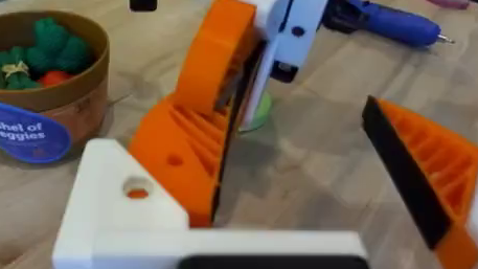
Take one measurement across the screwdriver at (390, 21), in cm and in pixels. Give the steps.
Real size: about 4.4 cm
Edges: (387, 37), (394, 9)
Size in pixels = sqrt((394 - 387)^2 + (37 - 9)^2) = 29 px
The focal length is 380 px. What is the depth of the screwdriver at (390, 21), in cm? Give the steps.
Depth = focal length * real size / size in pixels = 380 * 4.4 / 29 = 57.7 cm
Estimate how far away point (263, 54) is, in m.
0.238
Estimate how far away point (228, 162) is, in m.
0.382
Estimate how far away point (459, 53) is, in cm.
60.5
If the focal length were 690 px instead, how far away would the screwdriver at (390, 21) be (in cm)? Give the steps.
Depth = focal length * real size / size in pixels = 690 * 4.4 / 29 = 104.7 cm
